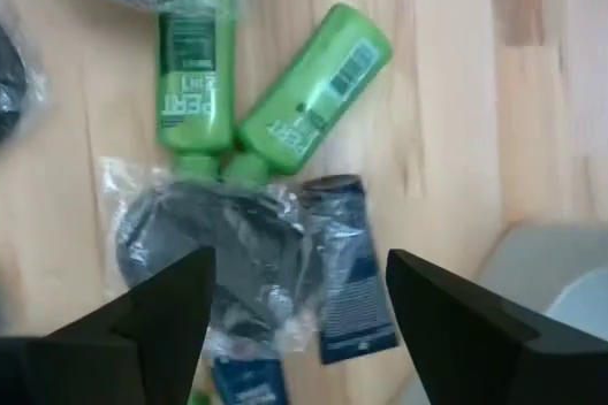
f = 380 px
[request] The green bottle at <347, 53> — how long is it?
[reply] Approximately 9.5 cm.
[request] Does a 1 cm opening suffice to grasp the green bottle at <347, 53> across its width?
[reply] No
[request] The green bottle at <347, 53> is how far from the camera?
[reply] 17.2 cm or so.
